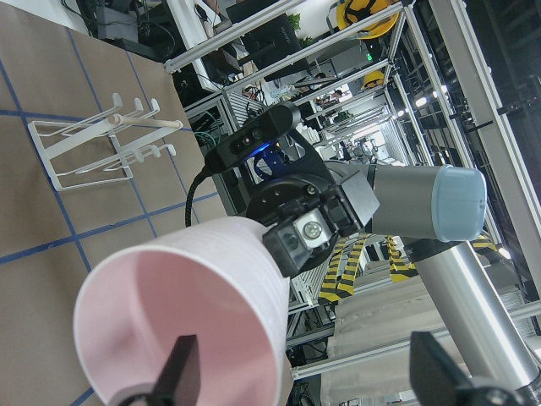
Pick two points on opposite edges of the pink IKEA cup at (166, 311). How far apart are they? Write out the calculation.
Real size ≈ 8.4 cm
Opposite edges: (74, 311), (286, 311)
Apparent size = 286 - 74 = 212 px
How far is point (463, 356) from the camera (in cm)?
50.8
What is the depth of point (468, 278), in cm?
48.0
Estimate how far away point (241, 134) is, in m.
0.32
